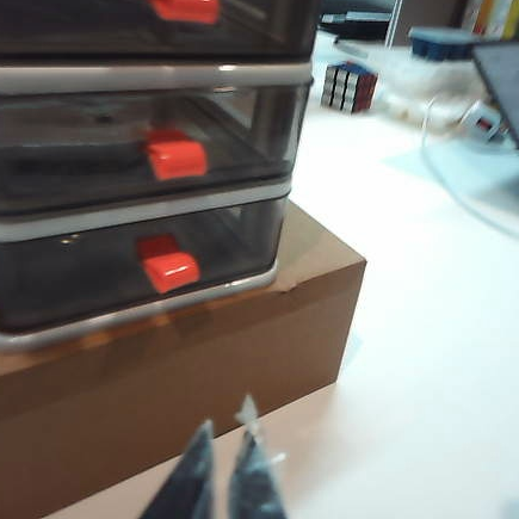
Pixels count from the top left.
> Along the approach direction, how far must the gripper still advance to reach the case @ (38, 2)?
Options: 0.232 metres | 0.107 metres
0.107 metres
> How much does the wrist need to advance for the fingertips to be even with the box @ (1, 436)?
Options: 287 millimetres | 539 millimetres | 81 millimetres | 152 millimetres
81 millimetres
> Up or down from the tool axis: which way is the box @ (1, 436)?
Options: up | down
down
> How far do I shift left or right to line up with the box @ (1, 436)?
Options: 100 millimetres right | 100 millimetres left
100 millimetres left
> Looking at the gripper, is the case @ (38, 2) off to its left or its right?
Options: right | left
left
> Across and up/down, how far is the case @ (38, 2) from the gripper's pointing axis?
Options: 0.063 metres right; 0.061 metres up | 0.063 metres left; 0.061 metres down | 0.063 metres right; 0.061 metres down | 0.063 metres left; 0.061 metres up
0.063 metres left; 0.061 metres up
